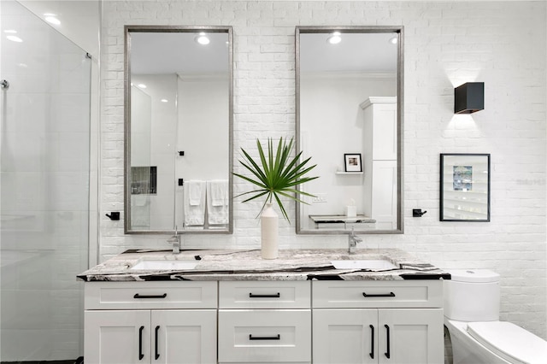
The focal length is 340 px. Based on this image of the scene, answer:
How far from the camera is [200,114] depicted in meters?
2.38

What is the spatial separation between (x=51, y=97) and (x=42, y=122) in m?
0.17

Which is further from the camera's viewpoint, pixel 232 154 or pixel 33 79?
pixel 232 154

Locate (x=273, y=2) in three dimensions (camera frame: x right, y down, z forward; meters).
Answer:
(0.00, -1.27, 2.42)

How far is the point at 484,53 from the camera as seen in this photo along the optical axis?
245cm

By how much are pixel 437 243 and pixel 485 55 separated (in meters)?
1.38

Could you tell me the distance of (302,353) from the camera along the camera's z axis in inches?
72.9

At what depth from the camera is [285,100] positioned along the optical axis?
7.95 feet

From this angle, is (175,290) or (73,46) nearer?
(175,290)

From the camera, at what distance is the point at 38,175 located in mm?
1932

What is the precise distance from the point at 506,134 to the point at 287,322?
2.01 metres

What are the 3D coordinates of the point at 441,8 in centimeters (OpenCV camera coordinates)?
(119, -123, 244)

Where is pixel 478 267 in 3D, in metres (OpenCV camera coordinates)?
(1.46, 0.61, 2.46)

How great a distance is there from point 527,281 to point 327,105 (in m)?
1.91

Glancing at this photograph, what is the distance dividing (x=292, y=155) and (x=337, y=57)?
2.44 feet

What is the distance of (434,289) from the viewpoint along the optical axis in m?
1.87

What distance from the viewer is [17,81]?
1803 millimetres

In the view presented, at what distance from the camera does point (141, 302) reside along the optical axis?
1.85m

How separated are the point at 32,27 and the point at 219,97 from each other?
110 centimetres

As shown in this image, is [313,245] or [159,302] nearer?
[159,302]

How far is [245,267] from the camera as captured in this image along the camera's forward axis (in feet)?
6.32
